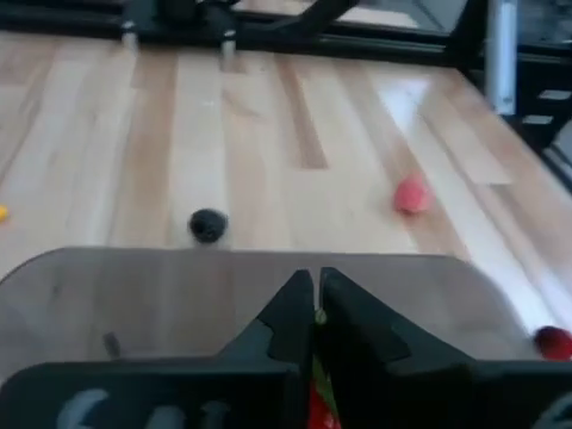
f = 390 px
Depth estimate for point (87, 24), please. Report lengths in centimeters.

about 44.1 centimeters

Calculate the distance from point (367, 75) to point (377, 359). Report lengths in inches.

about 19.2 inches

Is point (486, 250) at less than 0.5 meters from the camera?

yes

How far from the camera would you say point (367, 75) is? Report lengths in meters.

about 0.496 meters

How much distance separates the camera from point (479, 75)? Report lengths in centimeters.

about 52.4 centimeters

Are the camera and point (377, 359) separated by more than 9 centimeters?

no

